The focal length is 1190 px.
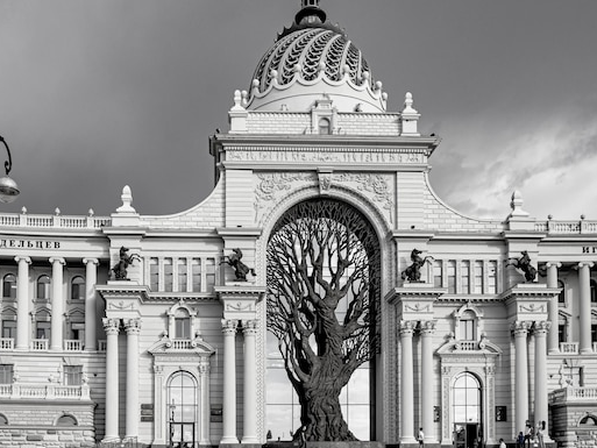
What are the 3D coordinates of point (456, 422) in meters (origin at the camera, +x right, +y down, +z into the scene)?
(9.01, 11.33, 67.35)

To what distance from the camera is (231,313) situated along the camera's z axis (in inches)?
2609

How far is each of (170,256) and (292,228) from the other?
7.35 m

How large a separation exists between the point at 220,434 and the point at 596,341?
23.5 metres

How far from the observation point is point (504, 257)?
227 ft

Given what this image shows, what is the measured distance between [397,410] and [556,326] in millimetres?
11671

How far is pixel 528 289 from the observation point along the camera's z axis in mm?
66891

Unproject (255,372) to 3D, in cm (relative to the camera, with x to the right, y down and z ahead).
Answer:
(-241, 834, 6644)

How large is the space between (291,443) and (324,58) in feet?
85.4

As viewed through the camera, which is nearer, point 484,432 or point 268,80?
point 484,432

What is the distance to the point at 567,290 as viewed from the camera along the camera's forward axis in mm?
72327

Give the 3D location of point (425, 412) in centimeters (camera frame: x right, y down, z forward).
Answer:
(705, 1048, 6576)

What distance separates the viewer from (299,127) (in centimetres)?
7013

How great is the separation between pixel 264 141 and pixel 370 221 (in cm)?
775

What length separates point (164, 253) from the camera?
6854 centimetres

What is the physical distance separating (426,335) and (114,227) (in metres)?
18.7

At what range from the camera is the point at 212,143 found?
74.4 m

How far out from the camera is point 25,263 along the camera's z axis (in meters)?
67.8

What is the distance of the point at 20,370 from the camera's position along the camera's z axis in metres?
66.8

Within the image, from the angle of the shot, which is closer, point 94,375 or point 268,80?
point 94,375
